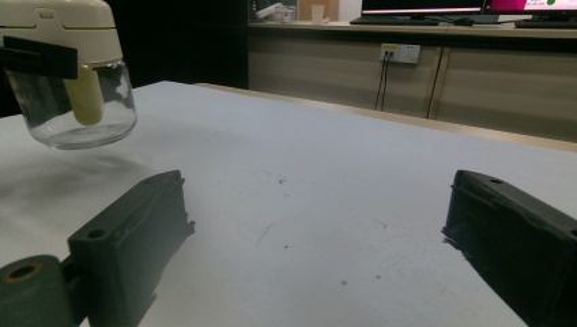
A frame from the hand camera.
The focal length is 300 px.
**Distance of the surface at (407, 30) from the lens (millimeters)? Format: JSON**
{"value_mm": 1313}

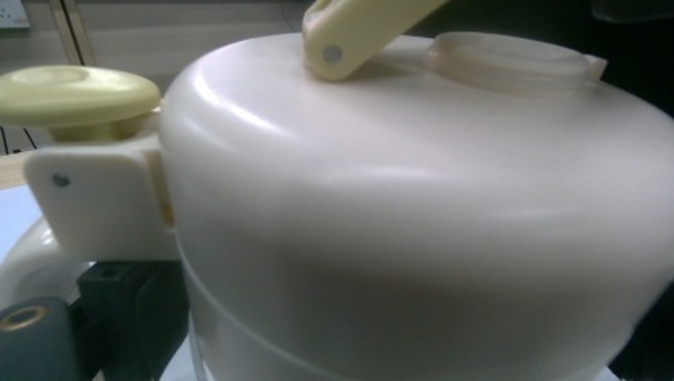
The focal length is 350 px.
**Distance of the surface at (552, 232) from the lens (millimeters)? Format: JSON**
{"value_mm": 43}

